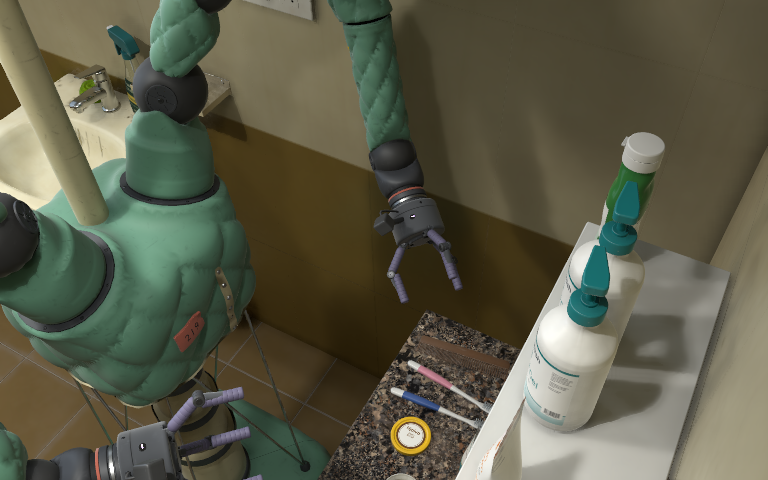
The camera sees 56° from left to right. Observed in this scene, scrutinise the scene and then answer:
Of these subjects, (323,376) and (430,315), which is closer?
(430,315)

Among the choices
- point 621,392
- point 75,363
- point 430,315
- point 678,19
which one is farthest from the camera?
point 430,315

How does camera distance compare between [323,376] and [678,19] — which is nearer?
[678,19]

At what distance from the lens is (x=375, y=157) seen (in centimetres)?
118.4

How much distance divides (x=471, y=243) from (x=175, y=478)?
3.181 feet

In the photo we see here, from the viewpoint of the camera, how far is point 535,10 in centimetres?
115.3

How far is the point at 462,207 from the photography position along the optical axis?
5.099 ft

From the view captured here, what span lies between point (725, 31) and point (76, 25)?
1.525m

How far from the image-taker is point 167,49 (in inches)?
42.34

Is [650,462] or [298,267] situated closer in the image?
[650,462]

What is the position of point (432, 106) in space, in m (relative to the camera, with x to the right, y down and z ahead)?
(0.095, -0.261, 1.402)

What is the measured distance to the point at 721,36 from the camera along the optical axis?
1.032 m

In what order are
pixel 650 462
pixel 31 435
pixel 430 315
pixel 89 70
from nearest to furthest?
pixel 650 462 < pixel 430 315 < pixel 89 70 < pixel 31 435

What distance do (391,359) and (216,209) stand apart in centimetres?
109.0

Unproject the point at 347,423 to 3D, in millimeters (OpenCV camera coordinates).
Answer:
(-112, 562, 2193)

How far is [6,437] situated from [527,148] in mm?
980

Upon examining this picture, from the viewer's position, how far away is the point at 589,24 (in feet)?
3.681

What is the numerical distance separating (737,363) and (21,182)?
177.1 cm

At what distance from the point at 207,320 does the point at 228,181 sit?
2.593 ft

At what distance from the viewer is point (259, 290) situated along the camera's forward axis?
2305mm

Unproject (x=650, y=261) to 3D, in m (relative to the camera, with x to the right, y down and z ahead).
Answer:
(0.325, 0.026, 0.873)

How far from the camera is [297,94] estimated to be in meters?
1.578

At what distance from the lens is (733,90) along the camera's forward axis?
1.077 meters
